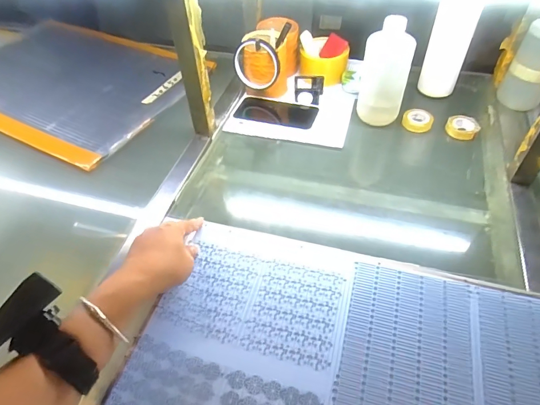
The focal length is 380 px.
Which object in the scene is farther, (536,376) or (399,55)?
(399,55)

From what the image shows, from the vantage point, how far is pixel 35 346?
306 mm

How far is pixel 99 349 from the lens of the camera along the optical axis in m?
0.339

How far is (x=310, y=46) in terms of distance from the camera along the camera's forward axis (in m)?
0.758

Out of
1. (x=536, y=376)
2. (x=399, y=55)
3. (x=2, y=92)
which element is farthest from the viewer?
(x=2, y=92)

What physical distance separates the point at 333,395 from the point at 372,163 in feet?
1.192

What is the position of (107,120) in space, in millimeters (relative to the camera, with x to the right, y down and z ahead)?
(-305, -155, 716)

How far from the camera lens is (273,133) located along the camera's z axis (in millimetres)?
666

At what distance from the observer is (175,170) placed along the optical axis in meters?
0.609

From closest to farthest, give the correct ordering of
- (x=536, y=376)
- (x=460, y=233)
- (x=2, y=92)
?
(x=536, y=376) → (x=460, y=233) → (x=2, y=92)

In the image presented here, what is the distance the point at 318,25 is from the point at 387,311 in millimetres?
575

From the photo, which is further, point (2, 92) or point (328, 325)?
point (2, 92)

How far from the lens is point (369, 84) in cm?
62.5

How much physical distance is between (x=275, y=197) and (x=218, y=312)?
0.643 feet

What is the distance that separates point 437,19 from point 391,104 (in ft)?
0.531

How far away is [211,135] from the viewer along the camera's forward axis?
0.667m

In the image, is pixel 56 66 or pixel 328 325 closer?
pixel 328 325

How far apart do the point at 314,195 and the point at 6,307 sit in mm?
395

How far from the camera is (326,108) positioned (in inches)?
27.36

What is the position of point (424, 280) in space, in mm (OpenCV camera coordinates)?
(187, 94, 462)

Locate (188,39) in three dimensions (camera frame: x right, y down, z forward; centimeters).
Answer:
(-11.4, -22.8, 53.4)

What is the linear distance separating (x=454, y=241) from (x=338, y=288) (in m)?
0.171

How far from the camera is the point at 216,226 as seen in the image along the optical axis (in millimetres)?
532
